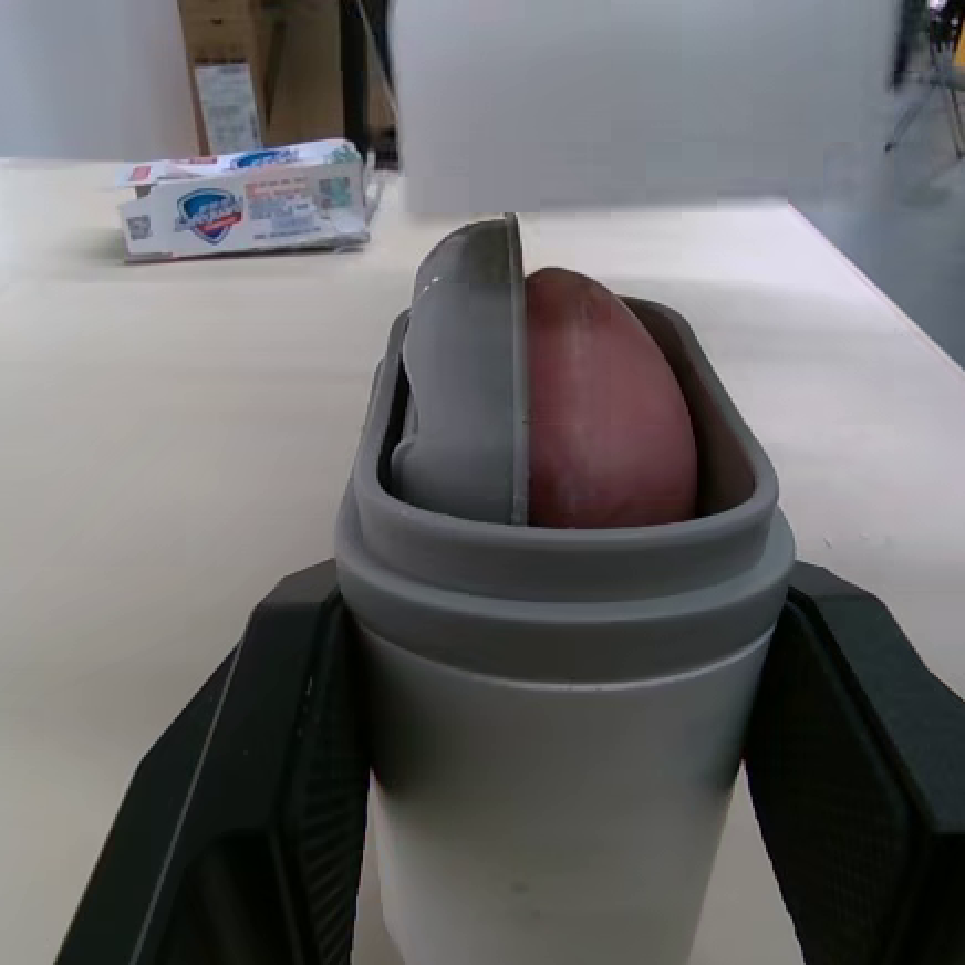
The direct distance between the soap pack located at (x=244, y=198) and the soap bar located at (x=614, y=408) works out to 36 cm.
Measured end to end, the soap pack located at (x=244, y=198) is approximately 11 cm.
By my estimate, the soap case located at (x=547, y=822) is 8 cm from the camera.
